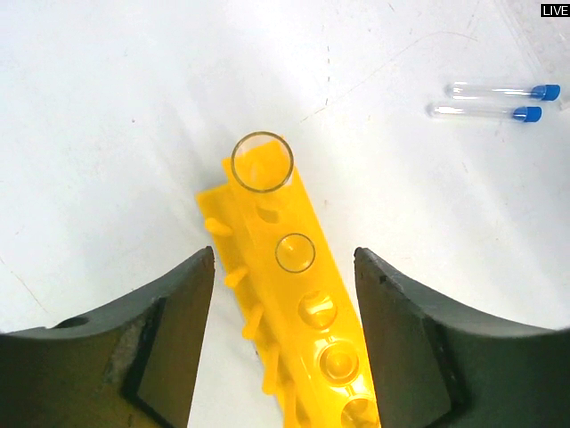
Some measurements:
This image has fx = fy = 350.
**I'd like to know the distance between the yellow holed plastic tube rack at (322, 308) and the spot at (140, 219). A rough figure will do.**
roughly 17 centimetres

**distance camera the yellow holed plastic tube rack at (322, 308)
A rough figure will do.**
roughly 19 centimetres

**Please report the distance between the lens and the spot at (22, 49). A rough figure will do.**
roughly 29 centimetres

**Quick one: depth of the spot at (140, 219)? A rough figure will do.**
roughly 28 centimetres

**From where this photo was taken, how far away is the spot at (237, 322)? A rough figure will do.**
roughly 28 centimetres

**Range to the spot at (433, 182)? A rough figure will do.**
roughly 29 centimetres

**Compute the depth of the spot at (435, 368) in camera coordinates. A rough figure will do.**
roughly 7 centimetres

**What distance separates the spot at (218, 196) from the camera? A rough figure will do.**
roughly 28 centimetres

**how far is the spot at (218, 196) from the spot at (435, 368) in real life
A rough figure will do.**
roughly 23 centimetres

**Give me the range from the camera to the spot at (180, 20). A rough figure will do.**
roughly 29 centimetres

